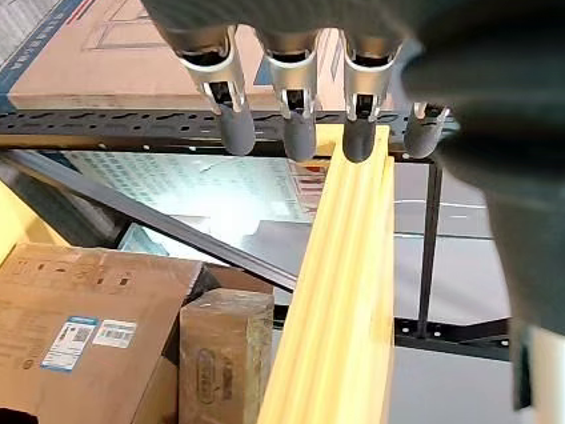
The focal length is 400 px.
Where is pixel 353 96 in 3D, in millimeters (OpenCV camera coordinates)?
(26, -43, 146)

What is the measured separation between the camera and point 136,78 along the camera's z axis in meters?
0.656

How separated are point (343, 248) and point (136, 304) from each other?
0.277 m

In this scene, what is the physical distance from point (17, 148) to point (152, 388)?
316mm

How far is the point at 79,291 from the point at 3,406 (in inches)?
5.07

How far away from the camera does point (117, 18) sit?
78.2 cm

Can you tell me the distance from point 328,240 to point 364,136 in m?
0.160

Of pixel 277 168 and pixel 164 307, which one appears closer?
pixel 164 307

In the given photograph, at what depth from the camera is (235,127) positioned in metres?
0.162

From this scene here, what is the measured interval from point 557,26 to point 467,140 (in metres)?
0.021

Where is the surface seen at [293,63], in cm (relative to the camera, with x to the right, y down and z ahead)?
(0.4, -4.9, 13.4)

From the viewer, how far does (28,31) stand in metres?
0.830

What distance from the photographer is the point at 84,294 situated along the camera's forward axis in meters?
0.500

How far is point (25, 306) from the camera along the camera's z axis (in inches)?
19.92

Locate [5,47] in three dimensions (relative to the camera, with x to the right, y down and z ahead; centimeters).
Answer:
(-48.7, -29.2, 79.1)

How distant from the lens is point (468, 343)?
25.35 inches

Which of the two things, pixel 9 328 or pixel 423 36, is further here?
pixel 9 328

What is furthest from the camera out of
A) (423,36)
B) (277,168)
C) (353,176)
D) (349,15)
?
(277,168)

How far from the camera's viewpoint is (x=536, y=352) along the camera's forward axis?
0.058 metres

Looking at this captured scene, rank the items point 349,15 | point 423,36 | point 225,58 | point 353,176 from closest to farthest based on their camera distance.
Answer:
point 423,36 < point 349,15 < point 225,58 < point 353,176

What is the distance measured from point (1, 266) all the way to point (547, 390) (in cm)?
63.4

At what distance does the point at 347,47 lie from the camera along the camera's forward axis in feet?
0.406

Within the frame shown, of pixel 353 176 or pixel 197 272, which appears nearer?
pixel 353 176
